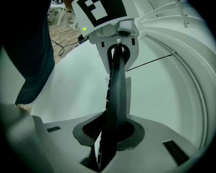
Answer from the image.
What's nearer the camera in this picture, the keyboard near column 117, row 88 or the surface at column 80, row 46?
a) the surface at column 80, row 46 b) the keyboard near column 117, row 88
b
how far is it the keyboard near column 117, row 88 to the surface at column 103, row 82
a) 286 millimetres b) 465 millimetres
b
Is the surface at column 108, row 42 more in the foreground than the surface at column 80, row 51?
a) Yes b) No
a
the depth at the surface at column 104, row 83?
a) 547 millimetres b) 1120 millimetres
a
